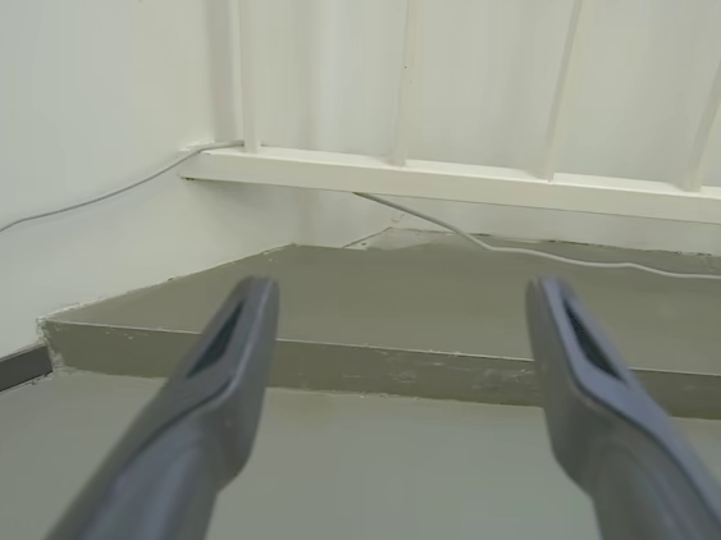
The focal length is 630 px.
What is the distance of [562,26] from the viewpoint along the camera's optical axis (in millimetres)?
939

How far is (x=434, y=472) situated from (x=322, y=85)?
552mm

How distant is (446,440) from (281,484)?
203mm

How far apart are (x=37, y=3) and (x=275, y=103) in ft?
1.048

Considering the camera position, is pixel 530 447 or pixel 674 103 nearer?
pixel 530 447

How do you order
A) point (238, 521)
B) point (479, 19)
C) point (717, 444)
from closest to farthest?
point (238, 521) < point (717, 444) < point (479, 19)

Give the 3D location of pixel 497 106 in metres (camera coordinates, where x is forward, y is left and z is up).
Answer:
(1.011, -0.223, 0.268)

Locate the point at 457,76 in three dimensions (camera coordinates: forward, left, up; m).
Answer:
(0.988, -0.155, 0.311)

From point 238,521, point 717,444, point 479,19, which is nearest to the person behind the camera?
point 238,521

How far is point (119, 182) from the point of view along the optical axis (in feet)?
2.484

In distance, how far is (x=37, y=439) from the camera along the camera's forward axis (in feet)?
2.331

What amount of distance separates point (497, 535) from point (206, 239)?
53.9cm

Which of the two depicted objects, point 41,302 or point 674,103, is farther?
point 674,103

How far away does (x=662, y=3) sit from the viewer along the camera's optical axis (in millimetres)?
916

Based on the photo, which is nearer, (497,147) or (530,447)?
(530,447)

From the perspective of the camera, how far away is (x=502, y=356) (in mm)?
778

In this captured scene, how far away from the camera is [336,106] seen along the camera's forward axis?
0.934m

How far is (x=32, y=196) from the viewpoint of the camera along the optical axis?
693 millimetres

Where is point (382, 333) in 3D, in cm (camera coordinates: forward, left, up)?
(80.1, -2.7, -8.1)

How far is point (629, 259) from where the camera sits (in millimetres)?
1024

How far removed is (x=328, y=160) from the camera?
79.9 cm

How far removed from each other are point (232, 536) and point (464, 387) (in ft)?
1.092

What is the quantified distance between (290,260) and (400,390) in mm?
274
